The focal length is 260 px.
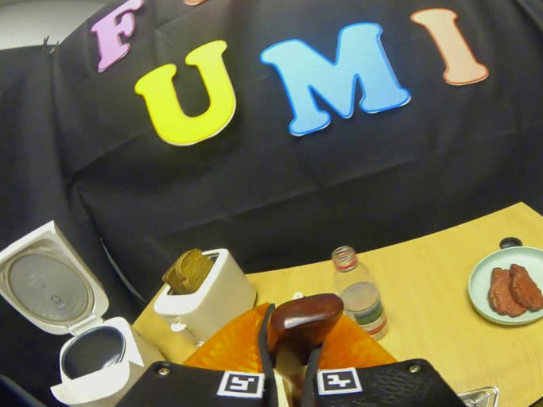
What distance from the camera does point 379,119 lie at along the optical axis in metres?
0.63

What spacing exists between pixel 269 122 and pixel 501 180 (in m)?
0.80

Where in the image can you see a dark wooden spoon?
(304, 321)

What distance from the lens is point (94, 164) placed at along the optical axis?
75.8 cm

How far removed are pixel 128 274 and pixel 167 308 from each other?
59.6cm

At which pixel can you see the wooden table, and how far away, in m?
[453, 347], 0.272 m

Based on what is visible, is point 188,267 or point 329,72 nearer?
point 188,267

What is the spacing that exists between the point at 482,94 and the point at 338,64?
1.559ft

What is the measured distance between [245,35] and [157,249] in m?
0.87

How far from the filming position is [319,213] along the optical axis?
0.77 meters

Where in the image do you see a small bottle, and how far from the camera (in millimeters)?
(361, 296), 334 millimeters

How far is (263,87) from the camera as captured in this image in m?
0.67

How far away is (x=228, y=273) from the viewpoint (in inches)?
21.15

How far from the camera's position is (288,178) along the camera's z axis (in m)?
0.75

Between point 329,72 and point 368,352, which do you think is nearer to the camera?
point 368,352

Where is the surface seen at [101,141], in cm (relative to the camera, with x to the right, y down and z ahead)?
(-61.2, -24.2, 73.8)

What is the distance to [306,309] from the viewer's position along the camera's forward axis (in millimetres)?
89

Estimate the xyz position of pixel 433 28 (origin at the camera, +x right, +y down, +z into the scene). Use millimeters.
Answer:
(487, -610, 478)

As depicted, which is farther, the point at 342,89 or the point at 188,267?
the point at 342,89

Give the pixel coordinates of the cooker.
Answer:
(95, 360)

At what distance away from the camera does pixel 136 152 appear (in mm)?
756
